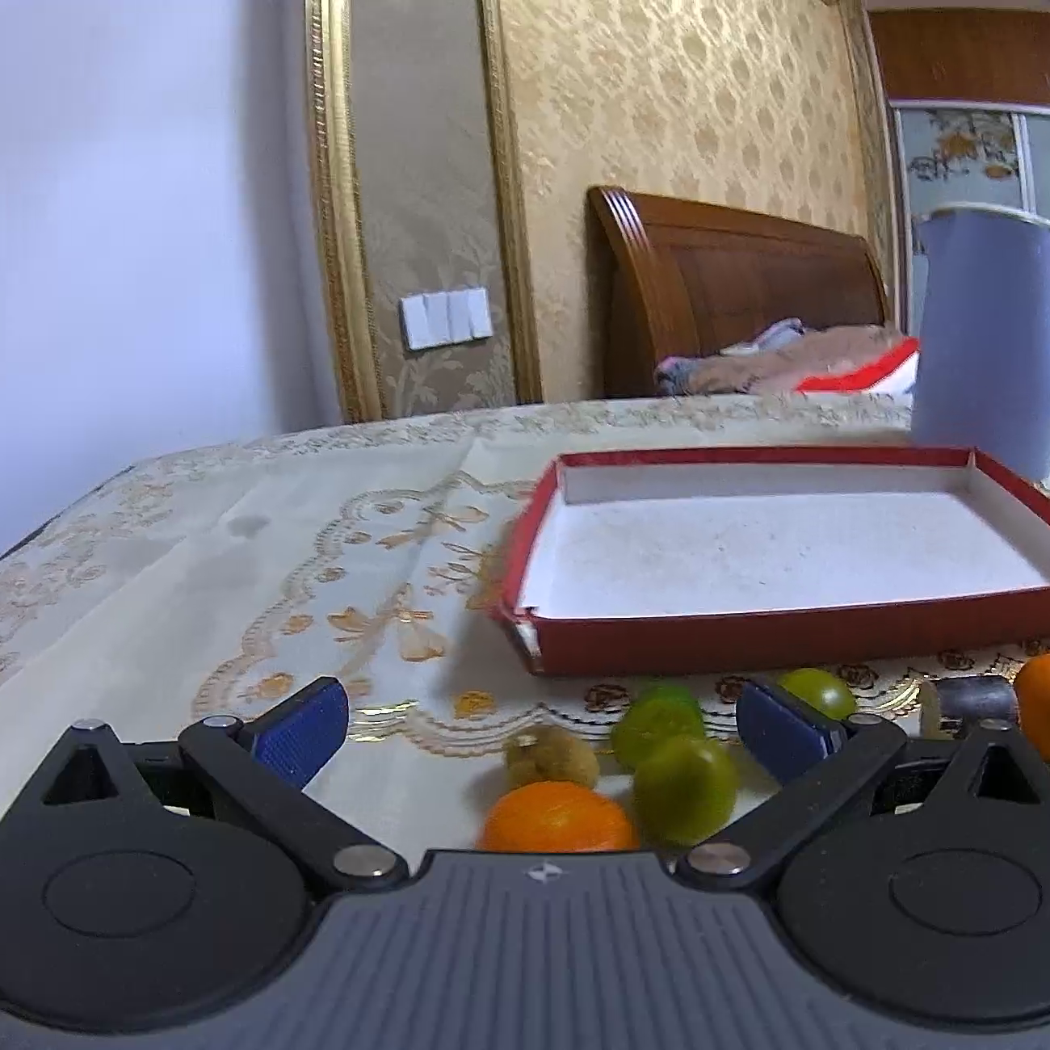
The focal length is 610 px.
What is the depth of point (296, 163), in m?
0.769
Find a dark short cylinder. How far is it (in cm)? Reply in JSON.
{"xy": [970, 699], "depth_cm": 15.9}
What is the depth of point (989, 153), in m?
2.219
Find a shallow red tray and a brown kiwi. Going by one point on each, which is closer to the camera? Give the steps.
Shallow red tray: at (792, 631), depth ≈ 21.9 cm
Brown kiwi: at (554, 756), depth ≈ 17.7 cm
Compare the depths: 17.7 < 21.9
Answer: brown kiwi
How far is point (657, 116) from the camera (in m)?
1.269
